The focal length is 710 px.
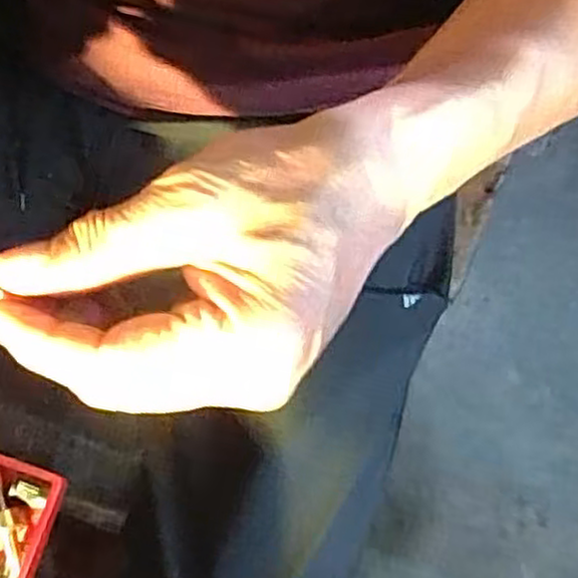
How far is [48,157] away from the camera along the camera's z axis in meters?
0.395

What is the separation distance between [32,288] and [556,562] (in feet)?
2.853

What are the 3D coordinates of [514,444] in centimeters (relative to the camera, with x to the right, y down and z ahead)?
(26.0, 17.5, 96.7)

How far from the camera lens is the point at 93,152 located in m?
0.388

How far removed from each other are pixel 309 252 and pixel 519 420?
83.3 cm

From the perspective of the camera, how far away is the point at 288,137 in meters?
0.216

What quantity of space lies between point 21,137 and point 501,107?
27.2 centimetres

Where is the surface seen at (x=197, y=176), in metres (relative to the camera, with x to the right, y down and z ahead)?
(-0.028, -0.034, 0.207)

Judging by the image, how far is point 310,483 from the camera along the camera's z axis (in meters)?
0.374

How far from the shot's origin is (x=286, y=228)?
0.204 meters

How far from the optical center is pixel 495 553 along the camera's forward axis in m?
0.926

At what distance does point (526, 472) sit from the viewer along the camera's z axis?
956 mm

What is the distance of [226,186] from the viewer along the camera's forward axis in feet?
0.678

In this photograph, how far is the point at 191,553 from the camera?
14.90 inches

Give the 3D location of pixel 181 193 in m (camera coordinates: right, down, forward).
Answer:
(-0.033, -0.029, 0.207)
